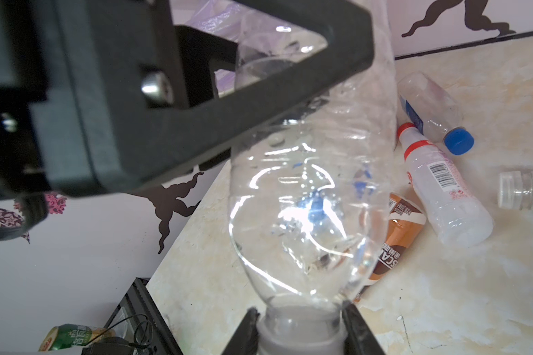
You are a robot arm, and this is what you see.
If the image were rotated by four quarter turns, would the blue-capped bottle located at (431, 109) sit on the left or right? right
From which side should air be blown at the blue-capped bottle located at (431, 109) to move it away from the photo's middle, left or right? left
